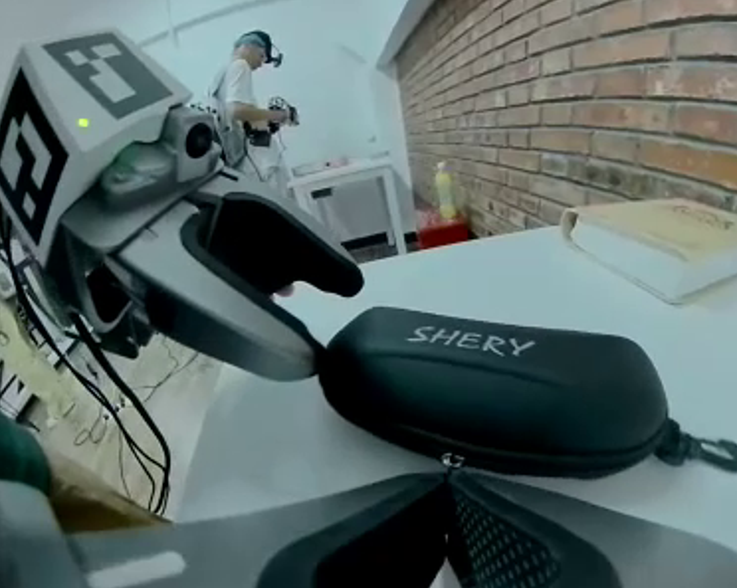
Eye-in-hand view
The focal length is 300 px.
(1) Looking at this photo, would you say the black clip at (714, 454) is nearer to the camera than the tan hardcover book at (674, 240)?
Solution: Yep.
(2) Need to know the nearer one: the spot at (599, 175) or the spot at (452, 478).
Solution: The spot at (452, 478).
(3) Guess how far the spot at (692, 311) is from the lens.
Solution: Approx. 14.9 centimetres.
